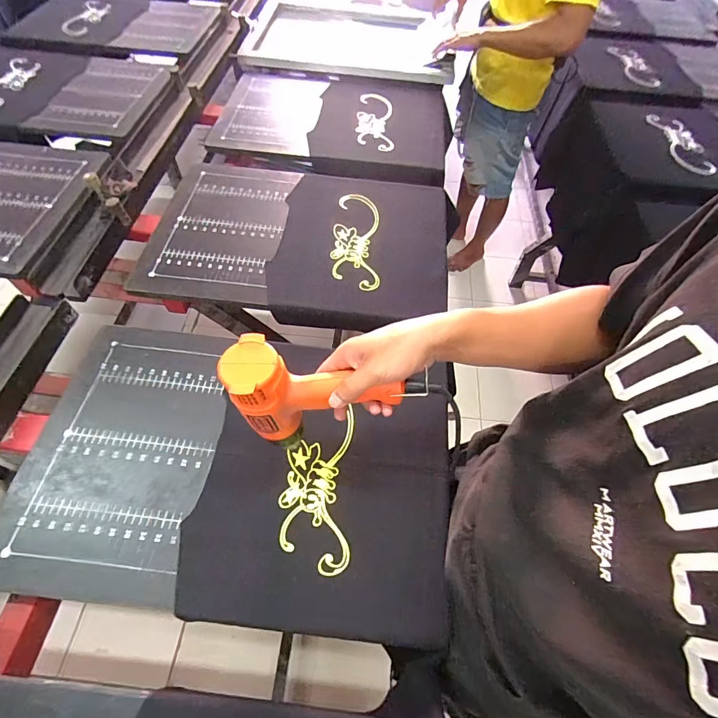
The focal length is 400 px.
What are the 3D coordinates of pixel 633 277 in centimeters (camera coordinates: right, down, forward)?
(25.2, -7.5, 36.8)

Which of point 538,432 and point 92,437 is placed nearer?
point 538,432

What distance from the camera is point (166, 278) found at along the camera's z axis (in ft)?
2.514

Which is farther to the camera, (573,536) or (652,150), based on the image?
(652,150)

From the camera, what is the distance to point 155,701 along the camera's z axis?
440 mm

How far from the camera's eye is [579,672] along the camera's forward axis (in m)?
0.270

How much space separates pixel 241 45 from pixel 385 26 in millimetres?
603

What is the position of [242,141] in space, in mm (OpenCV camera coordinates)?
(-306, -573, 1053)

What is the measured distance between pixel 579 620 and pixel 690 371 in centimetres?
17.7

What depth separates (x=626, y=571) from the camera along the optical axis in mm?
247

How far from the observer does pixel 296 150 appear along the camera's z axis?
3.540 feet

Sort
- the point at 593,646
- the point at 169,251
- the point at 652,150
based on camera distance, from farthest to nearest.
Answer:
the point at 652,150
the point at 169,251
the point at 593,646

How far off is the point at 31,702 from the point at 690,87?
2.234 m

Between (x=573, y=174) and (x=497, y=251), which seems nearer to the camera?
(x=573, y=174)

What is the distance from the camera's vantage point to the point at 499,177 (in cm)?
164.5

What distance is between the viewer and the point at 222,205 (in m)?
0.911

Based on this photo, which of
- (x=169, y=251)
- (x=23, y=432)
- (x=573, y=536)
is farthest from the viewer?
(x=169, y=251)

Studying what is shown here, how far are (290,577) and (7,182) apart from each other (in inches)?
42.13

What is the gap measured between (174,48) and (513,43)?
1103mm

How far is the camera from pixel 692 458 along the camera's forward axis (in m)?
0.223

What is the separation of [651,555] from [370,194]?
2.970ft

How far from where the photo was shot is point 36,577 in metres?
0.493

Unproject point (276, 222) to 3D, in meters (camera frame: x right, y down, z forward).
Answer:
(-0.181, -0.300, 0.878)
